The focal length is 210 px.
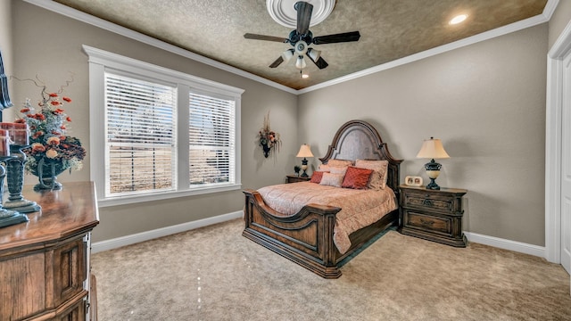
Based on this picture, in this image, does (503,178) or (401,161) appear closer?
(503,178)

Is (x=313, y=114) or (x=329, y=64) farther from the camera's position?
(x=313, y=114)

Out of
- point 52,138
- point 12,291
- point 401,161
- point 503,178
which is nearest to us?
point 12,291

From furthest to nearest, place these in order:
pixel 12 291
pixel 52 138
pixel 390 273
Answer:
pixel 390 273
pixel 52 138
pixel 12 291

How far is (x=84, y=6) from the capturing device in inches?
97.7

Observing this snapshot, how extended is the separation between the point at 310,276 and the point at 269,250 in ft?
2.46

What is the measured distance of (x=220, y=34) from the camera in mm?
2990

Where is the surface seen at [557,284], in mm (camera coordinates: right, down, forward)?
(2587, 1185, 2047)

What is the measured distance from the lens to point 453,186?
326 cm

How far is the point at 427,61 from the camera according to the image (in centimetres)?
348

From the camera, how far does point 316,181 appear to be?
4070mm

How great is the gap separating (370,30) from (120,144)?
3.71 meters

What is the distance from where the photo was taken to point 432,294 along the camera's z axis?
6.31ft

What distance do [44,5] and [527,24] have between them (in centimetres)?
569

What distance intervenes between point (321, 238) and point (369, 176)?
1617mm

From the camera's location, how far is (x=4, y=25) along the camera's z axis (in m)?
2.05

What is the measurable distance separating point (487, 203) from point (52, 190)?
4.80 metres

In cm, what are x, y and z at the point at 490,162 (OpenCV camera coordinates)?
(283, 3, 297)

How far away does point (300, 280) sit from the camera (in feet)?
7.06

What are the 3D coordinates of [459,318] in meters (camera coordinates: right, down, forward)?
(1.34, 1.21, 1.65)

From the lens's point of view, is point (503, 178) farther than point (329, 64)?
No

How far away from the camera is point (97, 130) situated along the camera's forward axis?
2.69 meters

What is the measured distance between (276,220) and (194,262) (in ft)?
3.47
